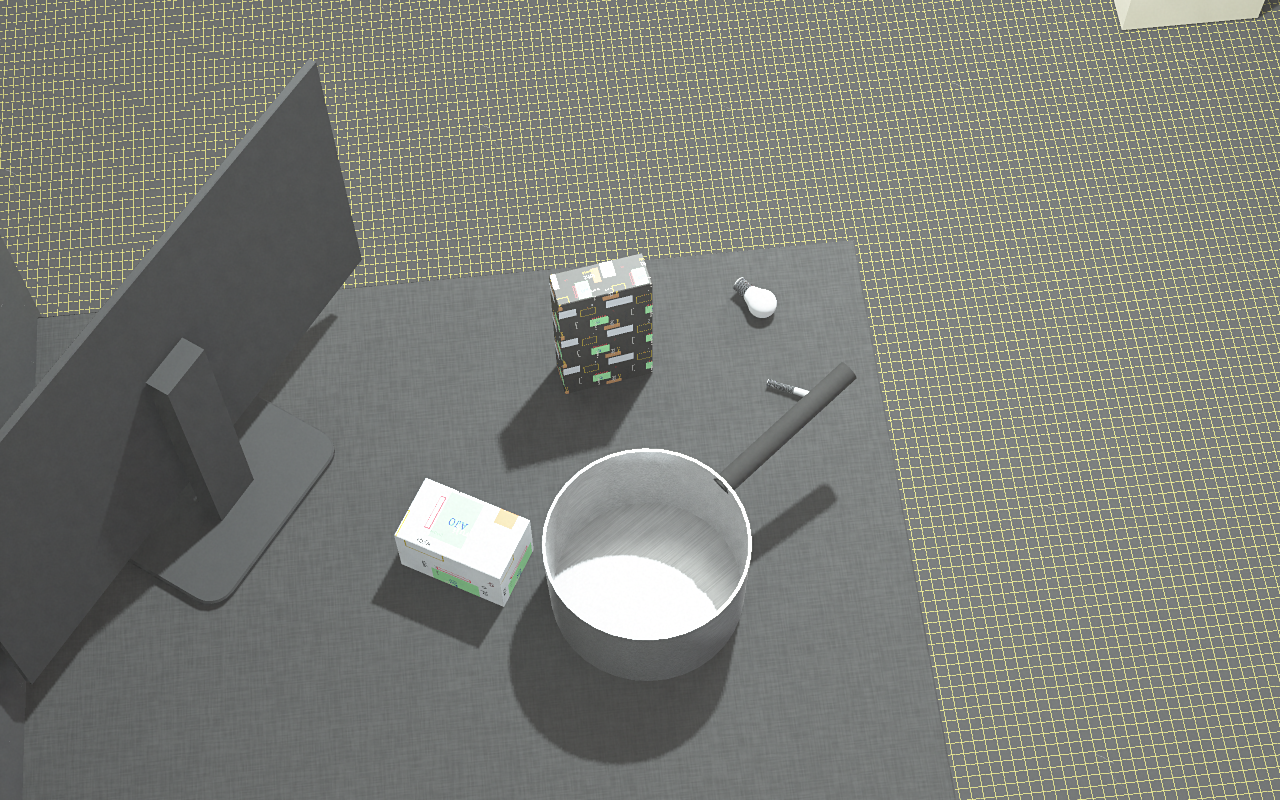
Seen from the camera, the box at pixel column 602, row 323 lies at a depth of 2.13 meters.
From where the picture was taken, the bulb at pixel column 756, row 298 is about 2.25 meters away.
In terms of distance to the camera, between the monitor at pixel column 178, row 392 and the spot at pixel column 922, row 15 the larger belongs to the spot at pixel column 922, row 15.
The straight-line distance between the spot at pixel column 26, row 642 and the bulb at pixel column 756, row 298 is 0.82 meters.
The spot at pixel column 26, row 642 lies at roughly 1.96 meters from the camera.
